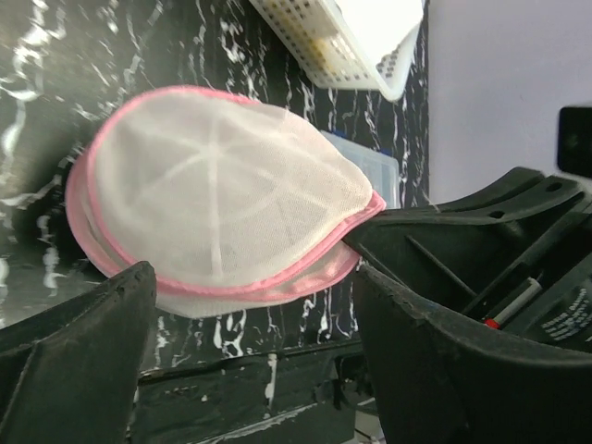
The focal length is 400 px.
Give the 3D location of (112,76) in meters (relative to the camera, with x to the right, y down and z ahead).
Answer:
(-0.150, -0.119, 0.314)

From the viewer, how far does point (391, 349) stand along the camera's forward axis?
110mm

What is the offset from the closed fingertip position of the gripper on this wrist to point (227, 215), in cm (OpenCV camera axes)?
(-2.0, -2.2, 5.9)

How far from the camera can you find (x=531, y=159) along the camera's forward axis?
0.768 meters

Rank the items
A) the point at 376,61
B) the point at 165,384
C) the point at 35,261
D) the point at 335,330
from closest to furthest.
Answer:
1. the point at 35,261
2. the point at 165,384
3. the point at 376,61
4. the point at 335,330

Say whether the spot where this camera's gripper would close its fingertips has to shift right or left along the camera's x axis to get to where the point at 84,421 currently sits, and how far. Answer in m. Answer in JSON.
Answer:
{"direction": "left", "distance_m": 0.032}

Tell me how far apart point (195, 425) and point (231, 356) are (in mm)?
71

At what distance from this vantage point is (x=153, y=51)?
34.5 cm

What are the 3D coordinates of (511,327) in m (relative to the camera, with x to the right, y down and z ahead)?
(0.110, 0.054, 0.214)

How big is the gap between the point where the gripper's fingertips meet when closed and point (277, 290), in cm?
6.2

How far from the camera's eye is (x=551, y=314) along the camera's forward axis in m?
0.227

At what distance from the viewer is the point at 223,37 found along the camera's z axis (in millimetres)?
412

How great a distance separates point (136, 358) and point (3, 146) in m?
0.215

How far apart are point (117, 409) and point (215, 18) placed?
0.398 metres

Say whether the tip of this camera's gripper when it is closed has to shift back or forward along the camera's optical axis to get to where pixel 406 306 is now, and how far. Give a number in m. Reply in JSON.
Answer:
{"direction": "back", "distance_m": 0.045}

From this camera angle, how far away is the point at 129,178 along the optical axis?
211mm

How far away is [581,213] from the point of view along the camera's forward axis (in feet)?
0.702

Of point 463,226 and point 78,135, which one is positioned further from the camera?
point 78,135

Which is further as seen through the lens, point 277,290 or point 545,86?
point 545,86

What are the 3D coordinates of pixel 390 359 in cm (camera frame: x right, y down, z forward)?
(2.6, 3.8, 11.2)

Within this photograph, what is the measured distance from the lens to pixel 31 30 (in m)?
0.267

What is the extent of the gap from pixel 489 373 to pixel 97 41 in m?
0.349

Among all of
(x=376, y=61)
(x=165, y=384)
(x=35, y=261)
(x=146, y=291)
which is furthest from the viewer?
(x=376, y=61)

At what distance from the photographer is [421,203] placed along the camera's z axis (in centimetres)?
78.9

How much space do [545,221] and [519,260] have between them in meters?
0.024

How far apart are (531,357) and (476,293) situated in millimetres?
169

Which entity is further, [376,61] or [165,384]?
[376,61]
